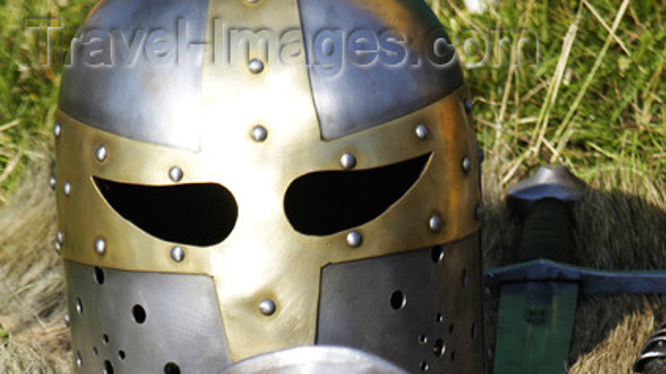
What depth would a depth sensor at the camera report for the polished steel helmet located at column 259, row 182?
101cm

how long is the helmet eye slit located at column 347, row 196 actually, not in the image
8cm

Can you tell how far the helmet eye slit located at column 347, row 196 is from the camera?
113cm

